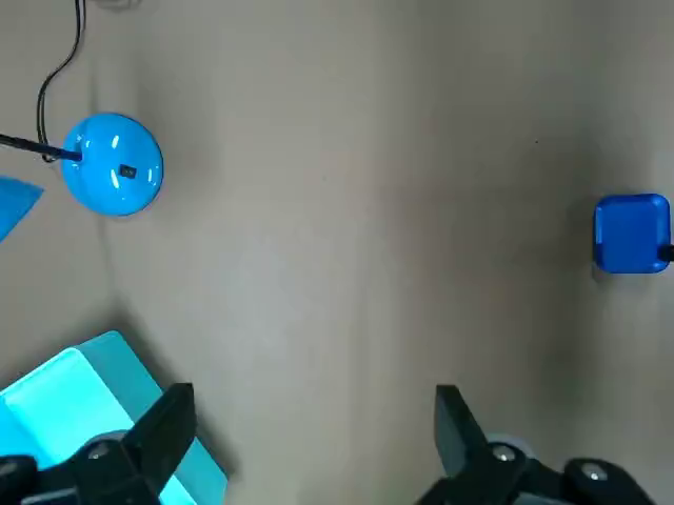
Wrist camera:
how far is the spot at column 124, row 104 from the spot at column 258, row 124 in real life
19.0 centimeters.
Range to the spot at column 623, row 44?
54.9 centimeters.
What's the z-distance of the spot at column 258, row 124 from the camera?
57.0 centimeters.
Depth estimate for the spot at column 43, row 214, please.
59.2 centimeters.
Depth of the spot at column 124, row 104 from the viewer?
56.8 centimeters.
